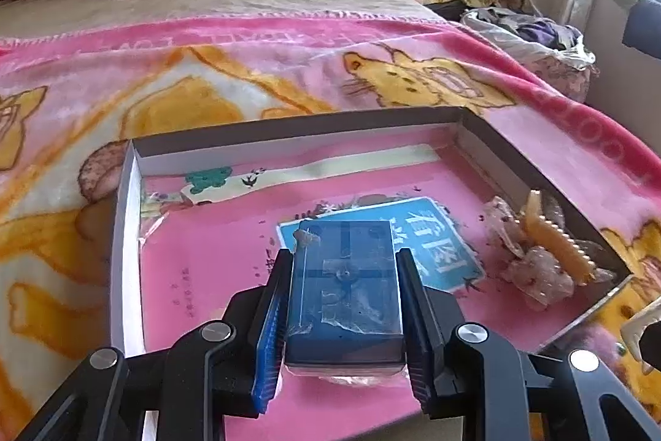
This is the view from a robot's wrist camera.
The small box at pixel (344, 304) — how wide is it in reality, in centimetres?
2.7 centimetres.
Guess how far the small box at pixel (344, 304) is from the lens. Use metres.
0.089 metres.
